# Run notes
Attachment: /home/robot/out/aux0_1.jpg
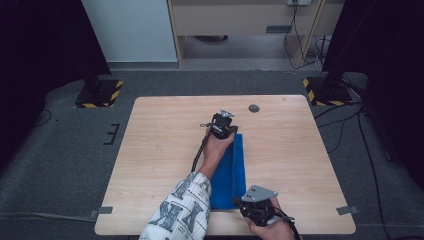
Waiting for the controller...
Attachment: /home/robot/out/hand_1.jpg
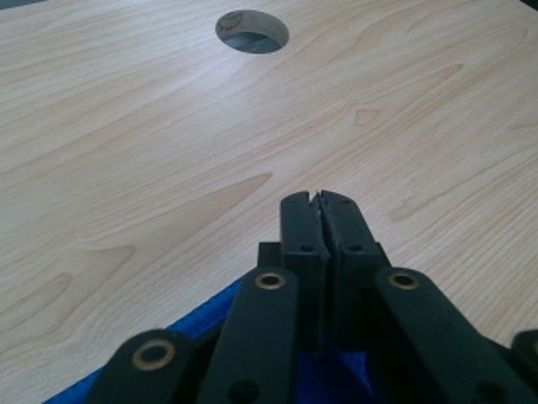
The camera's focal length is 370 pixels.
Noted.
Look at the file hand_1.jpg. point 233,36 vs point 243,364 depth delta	19.2 centimeters
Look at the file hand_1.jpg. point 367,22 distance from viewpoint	26.9 centimeters
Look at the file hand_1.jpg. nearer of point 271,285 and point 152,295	point 271,285
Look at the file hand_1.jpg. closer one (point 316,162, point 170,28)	point 316,162
